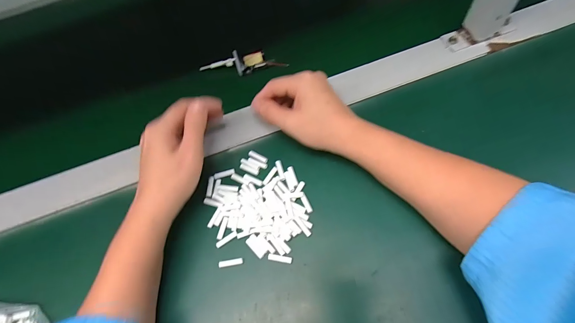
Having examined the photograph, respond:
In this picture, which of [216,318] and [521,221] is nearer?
[521,221]

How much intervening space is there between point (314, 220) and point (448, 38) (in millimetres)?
291

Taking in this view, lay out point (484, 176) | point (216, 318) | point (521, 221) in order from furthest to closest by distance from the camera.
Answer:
point (216, 318) → point (484, 176) → point (521, 221)

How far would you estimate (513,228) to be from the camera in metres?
0.20

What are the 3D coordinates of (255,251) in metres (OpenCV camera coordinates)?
(-0.031, 0.087, 0.275)

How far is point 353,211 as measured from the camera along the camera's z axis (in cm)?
28.6

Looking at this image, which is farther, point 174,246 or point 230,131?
point 230,131

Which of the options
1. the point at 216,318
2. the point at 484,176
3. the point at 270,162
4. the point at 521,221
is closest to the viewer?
the point at 521,221

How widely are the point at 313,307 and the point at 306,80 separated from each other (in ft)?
0.70

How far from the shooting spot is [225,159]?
327 mm

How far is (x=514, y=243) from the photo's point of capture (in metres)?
0.20

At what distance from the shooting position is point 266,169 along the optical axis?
0.31 metres

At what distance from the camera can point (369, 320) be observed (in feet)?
0.81

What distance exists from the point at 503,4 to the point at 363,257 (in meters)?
0.32

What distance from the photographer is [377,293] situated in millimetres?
258

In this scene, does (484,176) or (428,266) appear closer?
(484,176)

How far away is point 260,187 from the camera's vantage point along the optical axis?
0.30 meters

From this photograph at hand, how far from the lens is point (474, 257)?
21.4cm

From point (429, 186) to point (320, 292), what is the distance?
0.14m

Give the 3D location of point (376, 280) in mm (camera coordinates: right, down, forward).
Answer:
(82, 110, 263)

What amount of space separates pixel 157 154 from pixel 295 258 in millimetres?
159

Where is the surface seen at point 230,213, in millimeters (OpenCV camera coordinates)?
(-60, 54, 296)
